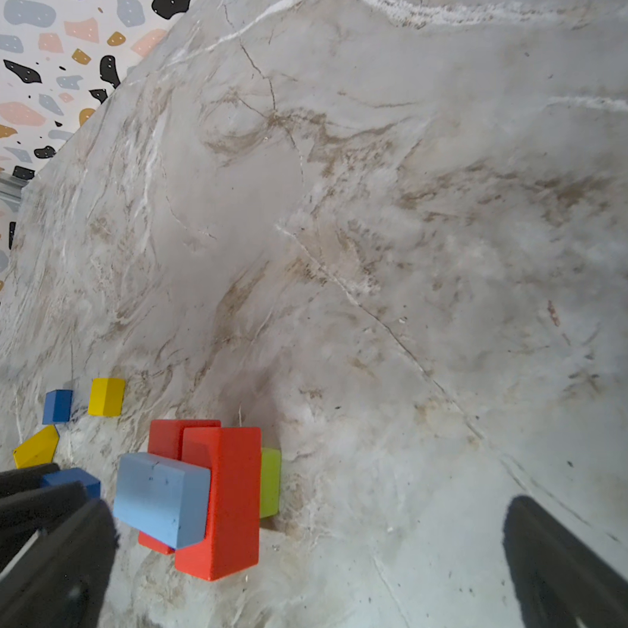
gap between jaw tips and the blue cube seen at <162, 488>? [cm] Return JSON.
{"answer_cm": 11.6}
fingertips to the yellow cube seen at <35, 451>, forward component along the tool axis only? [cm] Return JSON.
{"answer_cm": 23.4}
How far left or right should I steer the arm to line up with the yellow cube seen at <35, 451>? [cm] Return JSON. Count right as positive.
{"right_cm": -27.5}
